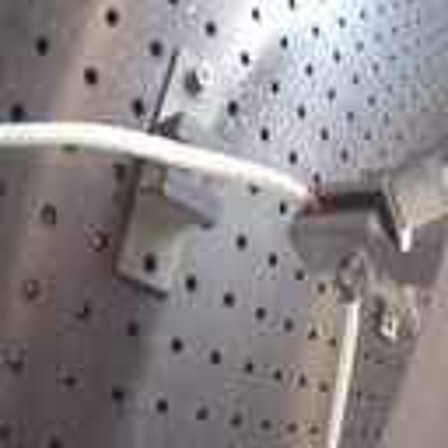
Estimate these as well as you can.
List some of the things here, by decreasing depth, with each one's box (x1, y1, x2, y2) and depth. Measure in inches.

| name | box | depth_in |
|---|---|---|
| metal screw | [196, 63, 214, 91] | 7.1 |
| gray plastic bracket | [119, 46, 231, 298] | 6.0 |

